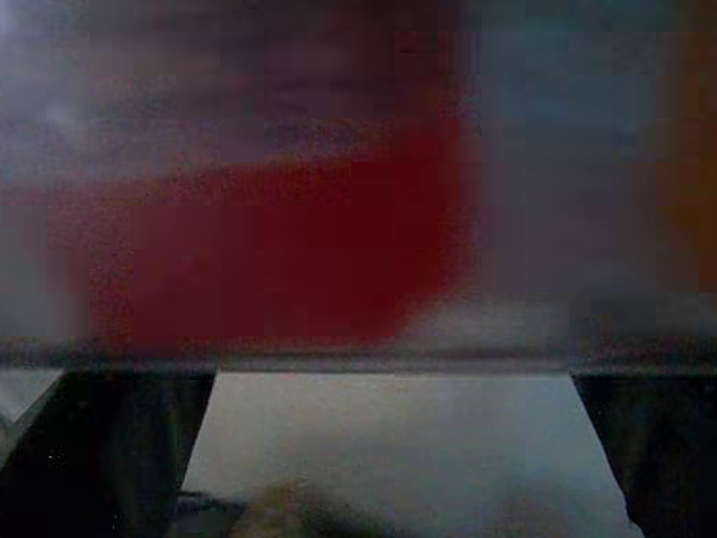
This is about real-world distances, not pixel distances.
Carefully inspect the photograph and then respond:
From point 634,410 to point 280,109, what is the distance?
0.202 feet

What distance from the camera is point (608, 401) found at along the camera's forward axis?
0.265 ft

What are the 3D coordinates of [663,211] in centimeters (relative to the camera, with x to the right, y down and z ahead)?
(3.4, -0.6, 6.2)

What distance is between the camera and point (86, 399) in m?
0.07

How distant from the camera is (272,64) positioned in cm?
7.2

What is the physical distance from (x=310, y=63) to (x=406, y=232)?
2.6 cm

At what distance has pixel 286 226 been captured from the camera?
0.07m

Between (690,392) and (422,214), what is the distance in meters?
0.04

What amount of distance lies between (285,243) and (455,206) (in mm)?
20

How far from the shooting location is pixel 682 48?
0.07 meters

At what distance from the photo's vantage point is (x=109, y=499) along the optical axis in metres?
0.07

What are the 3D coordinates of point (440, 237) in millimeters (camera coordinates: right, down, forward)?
(9, -4, 64)

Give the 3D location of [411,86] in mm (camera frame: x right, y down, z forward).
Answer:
(6, -21, 65)

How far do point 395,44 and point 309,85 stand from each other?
1.2cm

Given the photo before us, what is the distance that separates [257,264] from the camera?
2.57 inches

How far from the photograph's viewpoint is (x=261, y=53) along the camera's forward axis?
0.07 m

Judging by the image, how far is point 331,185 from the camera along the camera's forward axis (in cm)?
6.5
